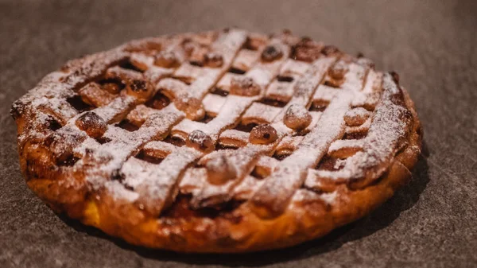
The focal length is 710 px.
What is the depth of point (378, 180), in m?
0.44
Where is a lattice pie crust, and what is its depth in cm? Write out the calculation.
Pixel: (219, 140)
Endpoints: (18, 143), (419, 137)
Size in the image = sqrt((419 - 18)**2 + (143 - 137)**2) = 401 px
Physical size ~ 26.4 cm
Distance from the camera = focal length * physical size / size in the image = 710 * 26.4 / 401 = 46.7 cm
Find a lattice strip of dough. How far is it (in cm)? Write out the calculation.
Pixel: (187, 153)
Endpoints: (150, 207), (230, 33)
Size in the image = sqrt((230 - 150)**2 + (207 - 33)**2) = 192 px
Physical size ~ 12.1 cm
Distance from the camera = focal length * physical size / size in the image = 710 * 12.1 / 192 = 44.7 cm
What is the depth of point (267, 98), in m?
0.53
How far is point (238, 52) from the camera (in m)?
0.58
